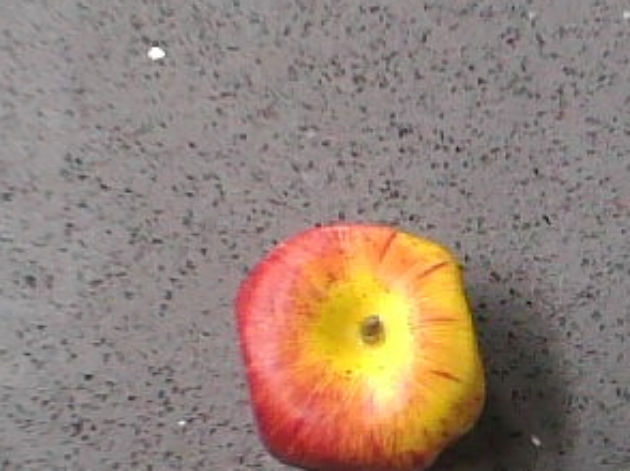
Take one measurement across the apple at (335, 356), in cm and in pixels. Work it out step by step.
Actual size ≈ 5.8 cm
Edges: (248, 373), (473, 330)
Size in pixels = √((473 − 248)² + (373 − 330)²) = 229 px
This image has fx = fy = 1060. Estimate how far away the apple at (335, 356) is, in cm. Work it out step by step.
Depth = focal length × actual size ÷ size in pixels = 1060 × 5.8 ÷ 229 = 26.8 cm
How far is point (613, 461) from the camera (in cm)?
31.4
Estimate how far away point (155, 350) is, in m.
0.331
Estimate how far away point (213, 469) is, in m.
0.315
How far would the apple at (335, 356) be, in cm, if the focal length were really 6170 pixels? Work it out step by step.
Depth = focal length × actual size ÷ size in pixels = 6170 × 5.8 ÷ 229 = 156.3 cm
